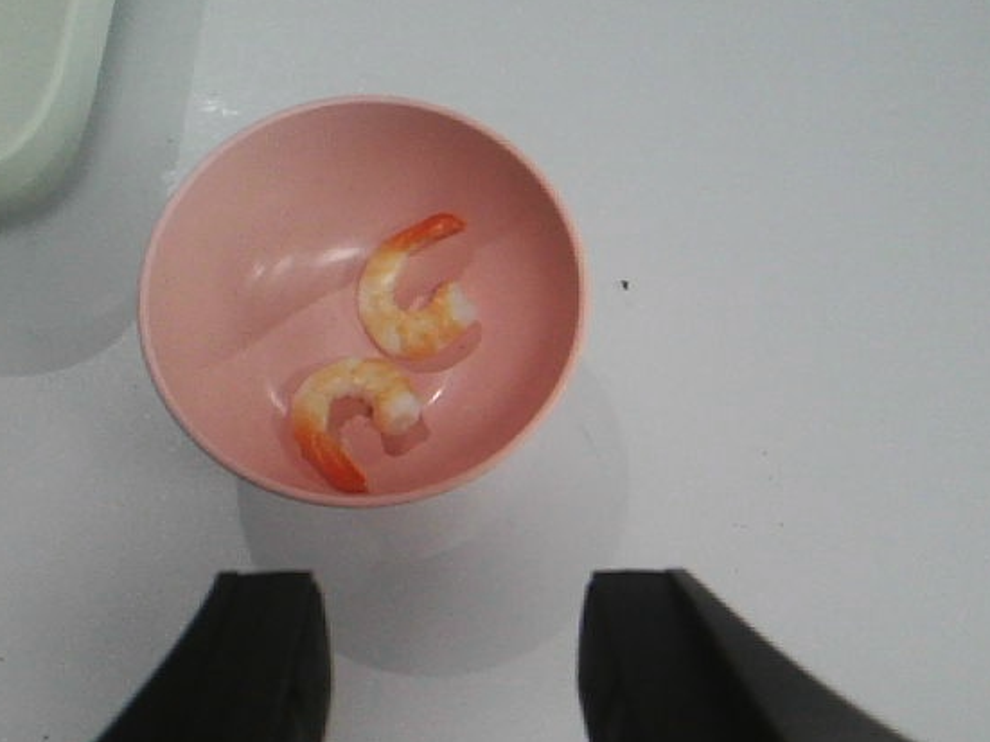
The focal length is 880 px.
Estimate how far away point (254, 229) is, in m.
0.301
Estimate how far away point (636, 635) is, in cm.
9.4
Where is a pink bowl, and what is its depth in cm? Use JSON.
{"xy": [261, 248], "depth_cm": 30.6}
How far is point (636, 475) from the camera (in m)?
0.310
